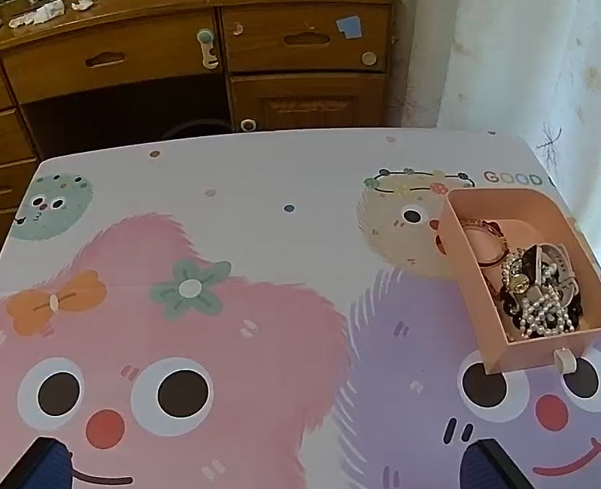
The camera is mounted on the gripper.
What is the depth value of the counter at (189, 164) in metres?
About 0.537 m.
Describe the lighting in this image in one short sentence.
The tabletop is evenly and fairly brightly lit, while the space under the wooden furniture behind it is dark.
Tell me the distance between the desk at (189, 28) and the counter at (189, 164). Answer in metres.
About 0.454 m.
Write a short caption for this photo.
Jewelry tray on a cartoon-covered table
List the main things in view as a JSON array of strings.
["table with cartoon-print cover", "pink open tray", "jewelry", "wooden furniture with drawers", "light-colored curtain", "dark gripper tips"]
